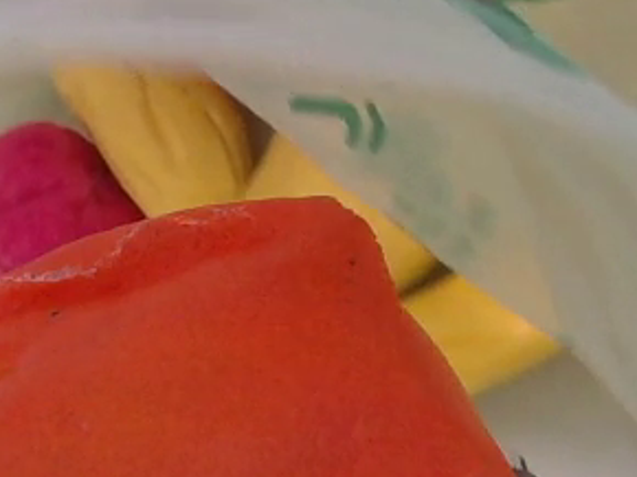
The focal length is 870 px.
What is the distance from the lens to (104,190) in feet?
0.85

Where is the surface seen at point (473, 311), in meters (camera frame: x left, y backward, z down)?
(-0.036, -0.217, 0.017)

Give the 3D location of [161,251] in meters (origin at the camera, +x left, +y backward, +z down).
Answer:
(0.016, -0.087, 0.001)

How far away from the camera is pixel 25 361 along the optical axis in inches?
3.08

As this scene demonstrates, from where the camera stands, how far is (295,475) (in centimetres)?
7.2

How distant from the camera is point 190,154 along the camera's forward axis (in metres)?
0.25

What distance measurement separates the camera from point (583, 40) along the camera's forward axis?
9.42 inches

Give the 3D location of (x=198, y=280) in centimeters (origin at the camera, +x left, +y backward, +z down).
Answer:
(1.2, -8.5, 0.4)

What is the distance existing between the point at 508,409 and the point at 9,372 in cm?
18.1

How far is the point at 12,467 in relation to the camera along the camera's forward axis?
71 millimetres

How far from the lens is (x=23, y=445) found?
7.2cm

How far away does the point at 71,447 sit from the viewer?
0.07 m

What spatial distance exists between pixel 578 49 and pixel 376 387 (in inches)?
7.18

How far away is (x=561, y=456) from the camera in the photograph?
9.12 inches
